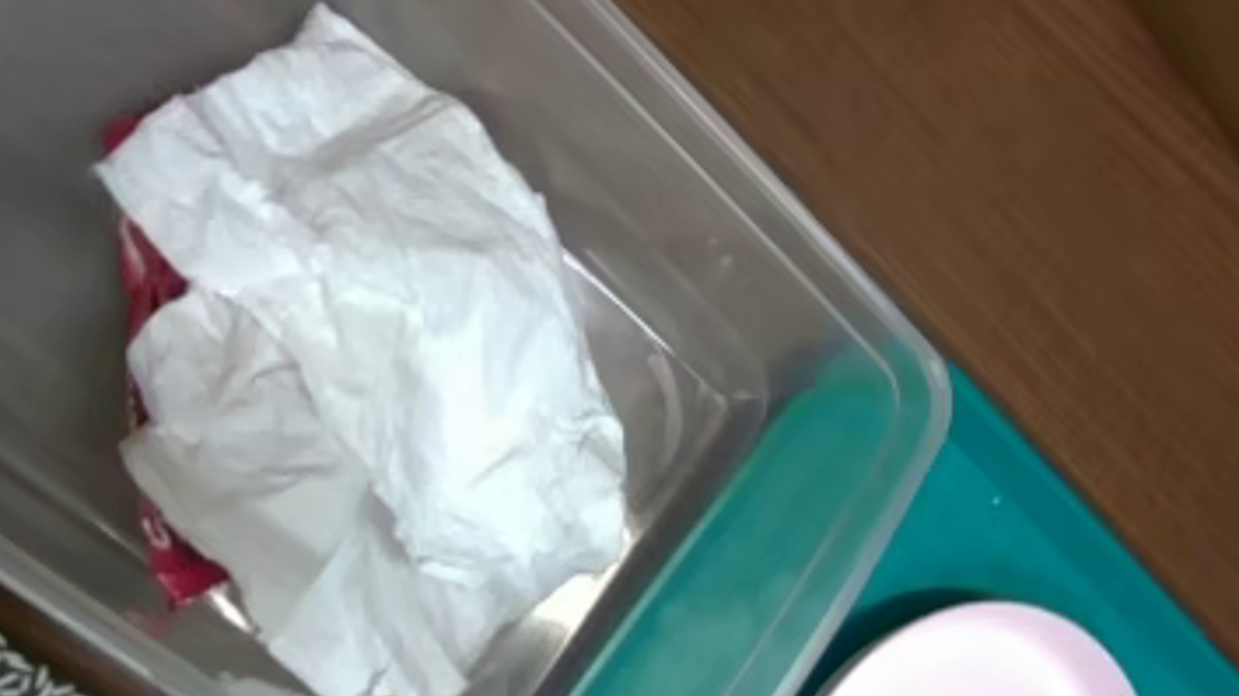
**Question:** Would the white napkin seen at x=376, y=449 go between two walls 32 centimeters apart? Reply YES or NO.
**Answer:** YES.

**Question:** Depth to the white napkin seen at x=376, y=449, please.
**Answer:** About 30.5 centimeters.

